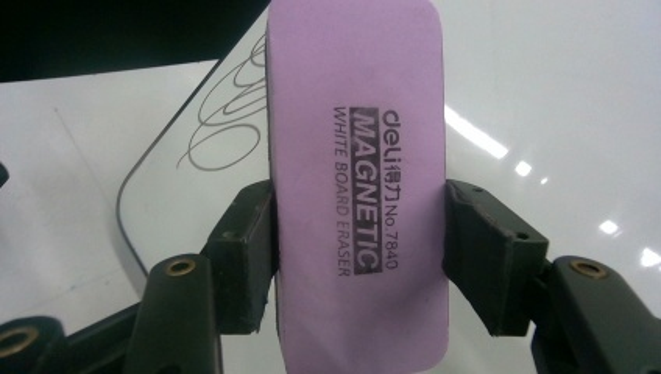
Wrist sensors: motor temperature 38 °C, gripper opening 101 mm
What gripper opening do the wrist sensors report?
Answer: 101 mm
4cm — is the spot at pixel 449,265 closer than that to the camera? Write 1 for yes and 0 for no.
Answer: 0
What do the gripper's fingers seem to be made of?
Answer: Black plastic, with brass-coloured inserts
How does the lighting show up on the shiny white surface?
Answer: Overhead lights leave bright reflections on the right side of the white surface.
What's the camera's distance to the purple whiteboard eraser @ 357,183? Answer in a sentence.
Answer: It's roughly 8.8cm from the lens.
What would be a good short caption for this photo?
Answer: Gripper holding a purple whiteboard eraser
